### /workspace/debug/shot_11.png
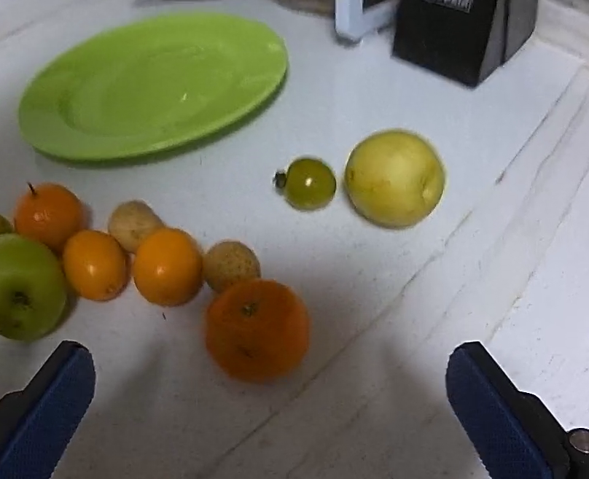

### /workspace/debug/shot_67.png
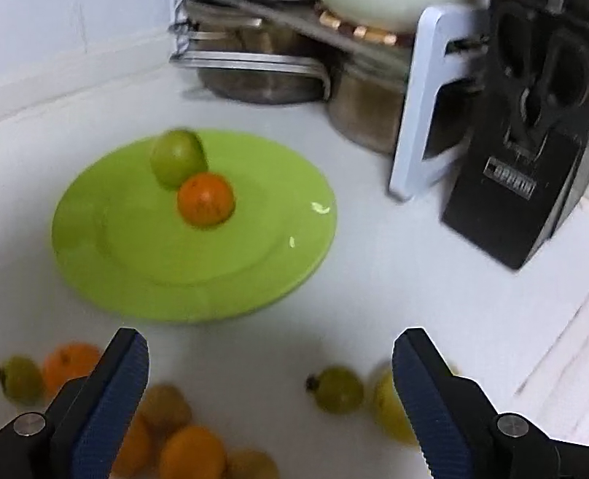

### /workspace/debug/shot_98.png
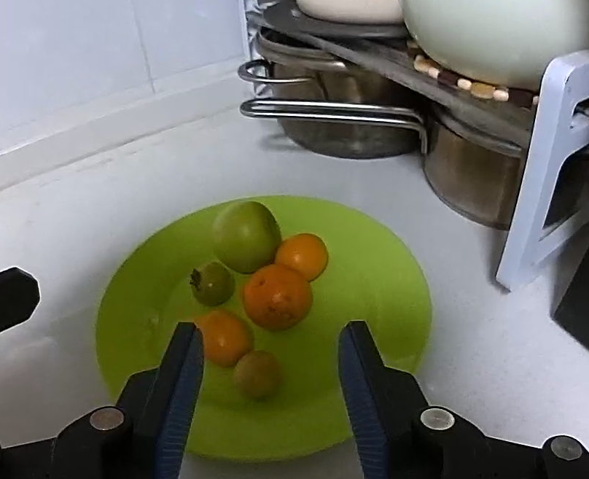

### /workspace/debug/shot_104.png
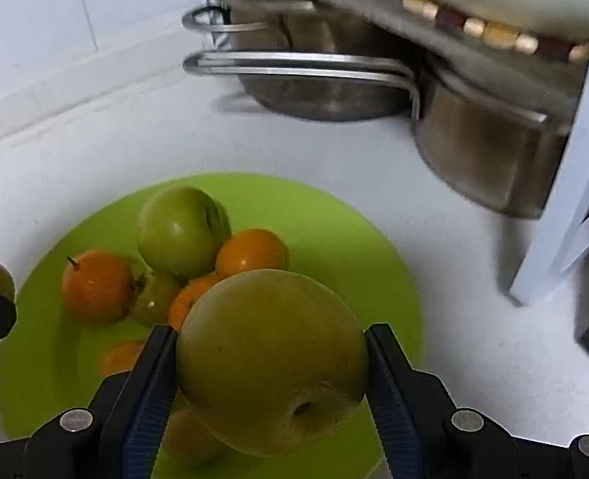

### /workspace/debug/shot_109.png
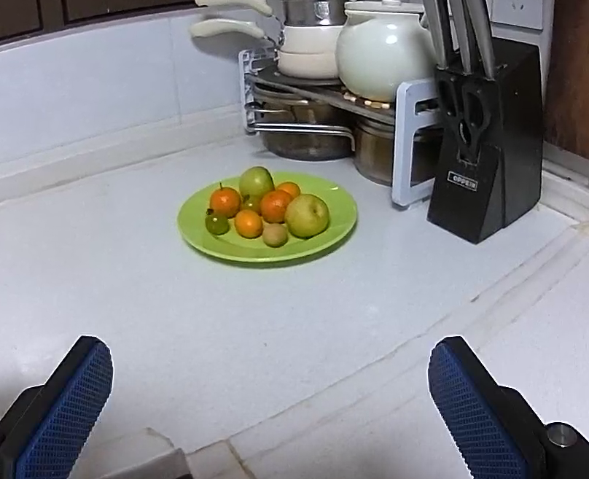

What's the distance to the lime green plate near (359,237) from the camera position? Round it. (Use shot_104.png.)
10in

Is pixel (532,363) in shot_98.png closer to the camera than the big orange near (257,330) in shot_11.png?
no

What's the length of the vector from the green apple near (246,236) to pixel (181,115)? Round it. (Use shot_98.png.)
12in

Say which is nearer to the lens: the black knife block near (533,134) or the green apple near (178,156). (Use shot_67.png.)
the black knife block

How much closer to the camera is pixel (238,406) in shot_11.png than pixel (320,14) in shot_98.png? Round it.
8in

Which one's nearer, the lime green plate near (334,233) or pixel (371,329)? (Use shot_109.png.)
pixel (371,329)

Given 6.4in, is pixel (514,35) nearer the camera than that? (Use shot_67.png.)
no

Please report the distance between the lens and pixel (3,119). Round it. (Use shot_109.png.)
24in

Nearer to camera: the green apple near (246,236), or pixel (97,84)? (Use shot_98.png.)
the green apple near (246,236)

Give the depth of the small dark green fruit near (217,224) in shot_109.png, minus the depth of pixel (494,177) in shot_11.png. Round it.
11in

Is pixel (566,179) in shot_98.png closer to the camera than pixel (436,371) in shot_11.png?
no

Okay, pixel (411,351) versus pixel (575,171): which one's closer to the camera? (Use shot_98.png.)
pixel (411,351)

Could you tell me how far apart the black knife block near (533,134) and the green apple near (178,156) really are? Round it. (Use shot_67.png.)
11in

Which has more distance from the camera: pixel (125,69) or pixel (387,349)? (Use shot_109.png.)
pixel (125,69)

